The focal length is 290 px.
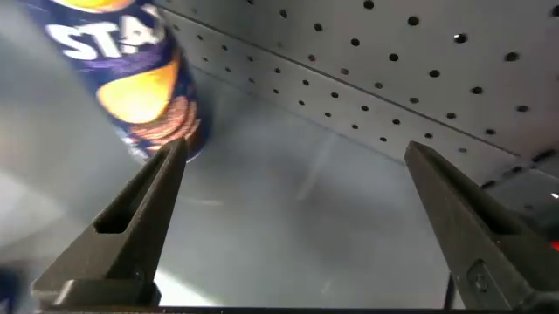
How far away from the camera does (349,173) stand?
0.237 m

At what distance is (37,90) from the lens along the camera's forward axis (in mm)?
258

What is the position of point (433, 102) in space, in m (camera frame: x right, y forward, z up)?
(0.098, 0.179, 0.034)

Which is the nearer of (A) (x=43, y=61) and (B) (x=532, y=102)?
(B) (x=532, y=102)

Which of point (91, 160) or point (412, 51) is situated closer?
point (412, 51)

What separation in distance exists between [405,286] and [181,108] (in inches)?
7.74

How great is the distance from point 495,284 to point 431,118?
139 mm

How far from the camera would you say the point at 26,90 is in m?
0.258

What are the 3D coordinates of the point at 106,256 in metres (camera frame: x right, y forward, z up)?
(-0.041, 0.068, -0.024)

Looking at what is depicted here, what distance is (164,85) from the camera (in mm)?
170

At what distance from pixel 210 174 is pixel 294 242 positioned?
85mm

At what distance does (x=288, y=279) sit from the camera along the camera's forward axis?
0.654ft

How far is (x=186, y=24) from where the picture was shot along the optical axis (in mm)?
235

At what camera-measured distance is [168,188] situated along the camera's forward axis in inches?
4.04

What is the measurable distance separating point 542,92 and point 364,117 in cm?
10.1

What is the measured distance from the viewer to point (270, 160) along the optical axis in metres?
0.240

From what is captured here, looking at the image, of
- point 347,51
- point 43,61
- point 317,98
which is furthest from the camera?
point 43,61

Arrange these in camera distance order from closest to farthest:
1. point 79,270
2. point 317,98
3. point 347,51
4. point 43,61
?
point 79,270 → point 347,51 → point 317,98 → point 43,61

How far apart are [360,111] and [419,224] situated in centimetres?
9.9

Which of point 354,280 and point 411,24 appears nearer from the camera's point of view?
point 411,24

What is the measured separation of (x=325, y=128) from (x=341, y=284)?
12.7 cm

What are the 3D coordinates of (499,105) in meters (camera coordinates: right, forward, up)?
(0.125, 0.160, 0.029)

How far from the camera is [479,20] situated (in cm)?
13.3
